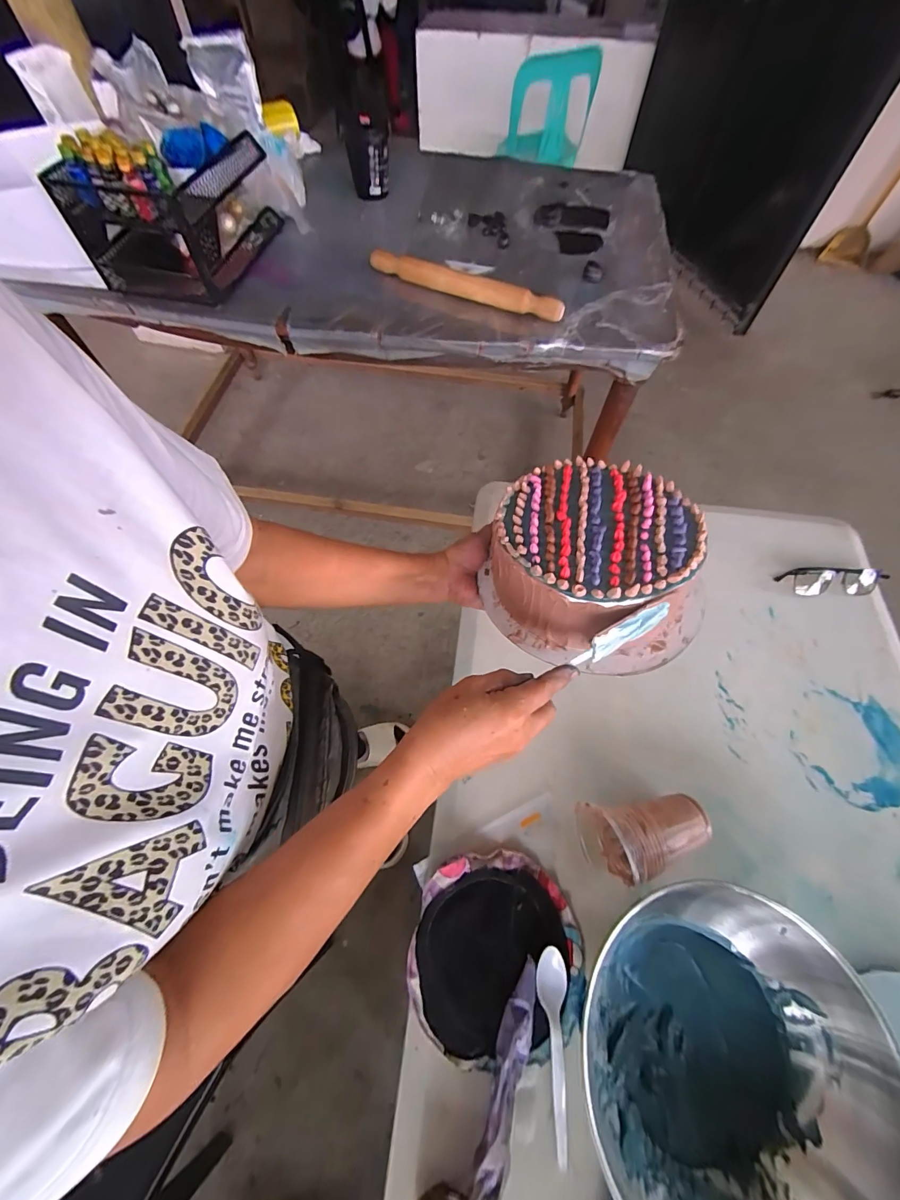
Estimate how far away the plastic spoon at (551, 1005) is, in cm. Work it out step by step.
Edges: (558, 949), (558, 1167)
True span across the line of sight ≈ 19.3 cm
Apparent span = 1167 − 949 = 218 px
Focal length ≈ 420 px
Depth = focal length × true span ÷ apparent span = 420 × 19.3 ÷ 218 = 37.2 cm
